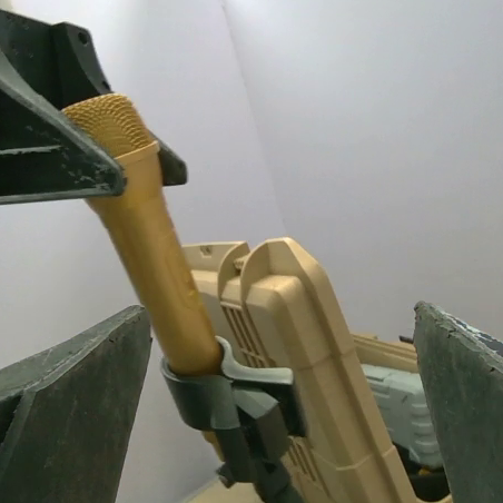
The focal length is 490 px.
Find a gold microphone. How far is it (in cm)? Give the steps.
Position in the image: (134, 213)
Edge pixels: (100, 97), (184, 375)
Apparent size = sqrt((184 - 100)**2 + (375 - 97)**2) = 290 px
Real size ~ 15.5 cm
Distance = focal length * real size / apparent size = 490 * 15.5 / 290 = 26.2 cm
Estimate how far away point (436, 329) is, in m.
0.13
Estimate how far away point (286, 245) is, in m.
0.35
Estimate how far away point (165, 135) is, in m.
0.90
